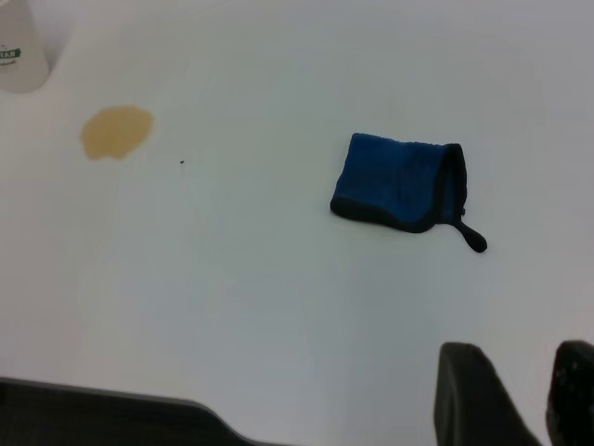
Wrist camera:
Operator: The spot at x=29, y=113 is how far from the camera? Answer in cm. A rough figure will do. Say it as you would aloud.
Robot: Sixty-four centimetres.
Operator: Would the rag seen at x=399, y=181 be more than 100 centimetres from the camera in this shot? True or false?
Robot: False.
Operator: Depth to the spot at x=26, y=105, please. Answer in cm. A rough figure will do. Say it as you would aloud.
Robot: Sixty-four centimetres.
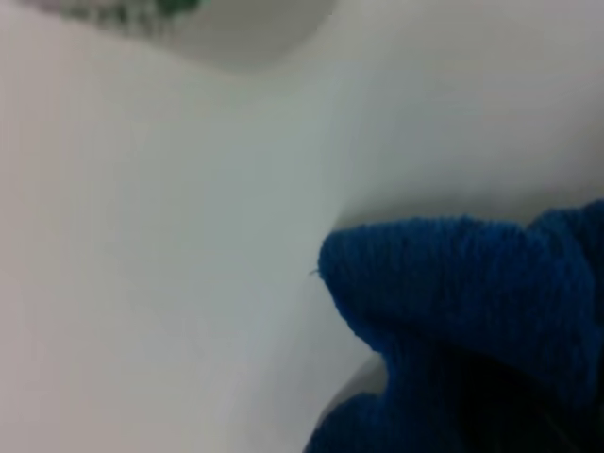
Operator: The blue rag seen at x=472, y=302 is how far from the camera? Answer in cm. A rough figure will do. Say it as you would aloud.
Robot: Twelve centimetres.
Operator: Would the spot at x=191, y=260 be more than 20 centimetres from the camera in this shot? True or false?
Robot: False.
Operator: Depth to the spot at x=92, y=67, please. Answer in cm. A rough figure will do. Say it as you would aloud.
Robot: Fourteen centimetres.
